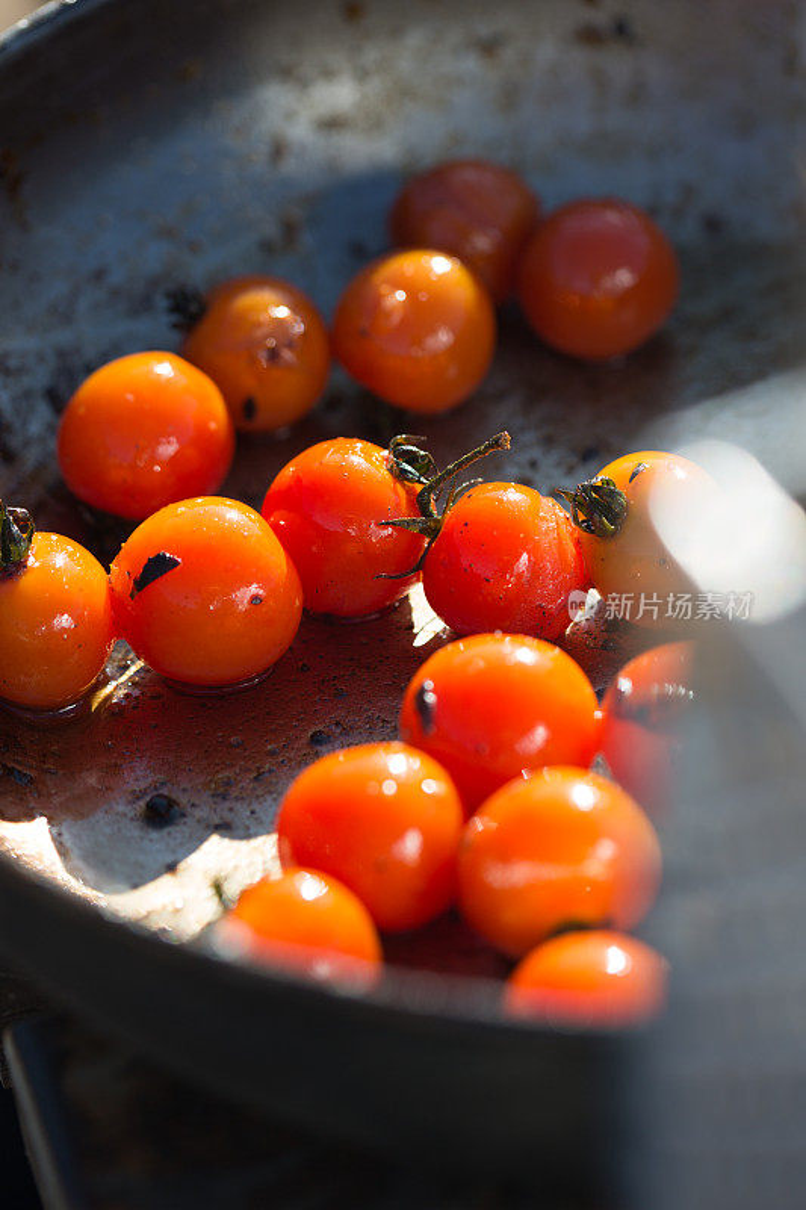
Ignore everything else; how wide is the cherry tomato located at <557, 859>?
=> Around 2.6 cm across.
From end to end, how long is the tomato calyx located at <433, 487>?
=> About 3.0 cm.
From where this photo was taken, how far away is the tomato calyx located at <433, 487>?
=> The camera is 28.1 cm from the tomato calyx located at <433, 487>.
